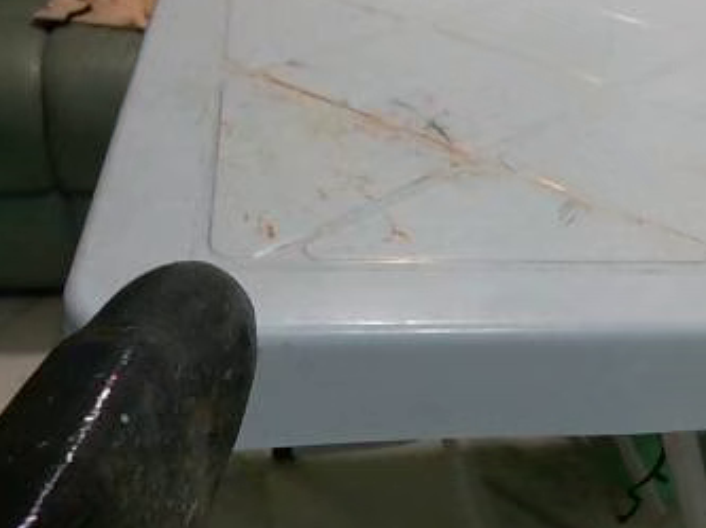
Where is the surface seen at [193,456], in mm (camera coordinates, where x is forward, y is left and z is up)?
(85, 15, -18)

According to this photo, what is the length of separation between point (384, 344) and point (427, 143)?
0.395ft

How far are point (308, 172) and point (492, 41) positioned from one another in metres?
0.185

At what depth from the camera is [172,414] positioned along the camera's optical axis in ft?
0.259

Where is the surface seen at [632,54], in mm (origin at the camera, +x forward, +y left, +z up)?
(436, -148, 111)

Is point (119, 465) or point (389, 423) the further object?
point (389, 423)

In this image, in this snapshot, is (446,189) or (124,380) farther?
(446,189)

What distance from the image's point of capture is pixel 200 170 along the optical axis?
27.8cm

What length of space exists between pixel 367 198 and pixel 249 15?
175mm

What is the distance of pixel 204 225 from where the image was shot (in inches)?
9.85

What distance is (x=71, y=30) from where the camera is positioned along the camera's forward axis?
1.124 m

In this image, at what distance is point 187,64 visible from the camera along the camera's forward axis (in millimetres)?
348

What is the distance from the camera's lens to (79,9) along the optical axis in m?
1.156

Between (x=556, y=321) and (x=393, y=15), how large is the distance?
25.8 centimetres

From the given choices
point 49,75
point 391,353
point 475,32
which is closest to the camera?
point 391,353

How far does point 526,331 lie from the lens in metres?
0.228

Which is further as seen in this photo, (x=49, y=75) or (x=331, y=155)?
(x=49, y=75)

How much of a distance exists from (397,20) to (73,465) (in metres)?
0.398

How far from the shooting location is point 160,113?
30.6 cm

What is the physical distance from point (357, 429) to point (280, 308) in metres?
0.037

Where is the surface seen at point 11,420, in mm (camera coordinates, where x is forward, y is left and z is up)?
(71, 26, -12)

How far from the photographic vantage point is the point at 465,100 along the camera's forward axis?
1.167 ft

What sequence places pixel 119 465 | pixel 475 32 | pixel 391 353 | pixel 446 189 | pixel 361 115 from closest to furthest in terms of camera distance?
pixel 119 465 < pixel 391 353 < pixel 446 189 < pixel 361 115 < pixel 475 32
